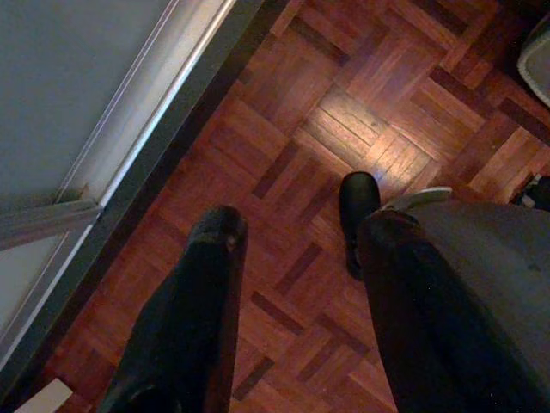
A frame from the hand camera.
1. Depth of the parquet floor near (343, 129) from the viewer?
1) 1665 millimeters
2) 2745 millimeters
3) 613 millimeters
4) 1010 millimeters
3
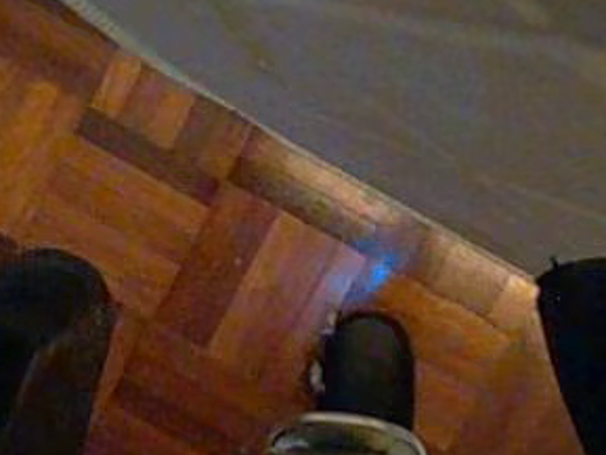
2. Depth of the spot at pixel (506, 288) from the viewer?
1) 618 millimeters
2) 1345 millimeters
1
